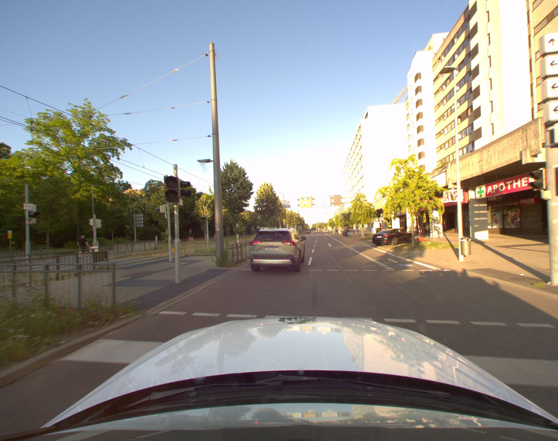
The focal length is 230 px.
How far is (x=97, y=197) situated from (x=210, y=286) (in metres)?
37.2

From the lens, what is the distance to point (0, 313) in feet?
13.9

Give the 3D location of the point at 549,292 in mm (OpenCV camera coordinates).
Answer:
(6568, 1708, 5119)

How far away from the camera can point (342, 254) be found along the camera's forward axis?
50.6 ft

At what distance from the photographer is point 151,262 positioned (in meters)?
13.9

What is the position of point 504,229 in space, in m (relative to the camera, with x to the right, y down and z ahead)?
(22.60, 0.93, 21.68)

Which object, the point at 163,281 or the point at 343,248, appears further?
the point at 343,248

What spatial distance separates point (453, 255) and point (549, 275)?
22.2 feet

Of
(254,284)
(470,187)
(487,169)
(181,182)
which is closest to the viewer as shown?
(254,284)

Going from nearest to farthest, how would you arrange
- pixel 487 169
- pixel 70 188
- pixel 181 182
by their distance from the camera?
pixel 181 182, pixel 487 169, pixel 70 188

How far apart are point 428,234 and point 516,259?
2490 centimetres

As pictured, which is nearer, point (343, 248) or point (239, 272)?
point (239, 272)

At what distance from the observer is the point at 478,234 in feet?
59.7

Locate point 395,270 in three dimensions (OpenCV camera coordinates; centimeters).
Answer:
(462, 194, 883)

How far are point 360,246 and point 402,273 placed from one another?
14.1 m

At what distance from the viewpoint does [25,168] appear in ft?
103

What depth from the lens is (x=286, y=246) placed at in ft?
24.4

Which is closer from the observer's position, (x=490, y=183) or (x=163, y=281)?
(x=163, y=281)

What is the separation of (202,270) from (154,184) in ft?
135

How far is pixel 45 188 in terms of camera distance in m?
28.1

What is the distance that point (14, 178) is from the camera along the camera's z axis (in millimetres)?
35840

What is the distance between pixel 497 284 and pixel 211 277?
8.84m

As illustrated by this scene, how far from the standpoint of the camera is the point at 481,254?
1116cm
